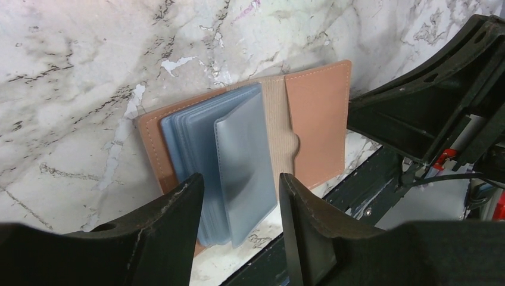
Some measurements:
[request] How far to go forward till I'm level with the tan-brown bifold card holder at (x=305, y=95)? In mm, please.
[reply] 61 mm
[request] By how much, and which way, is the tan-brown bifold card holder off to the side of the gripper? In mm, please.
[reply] Right by 43 mm
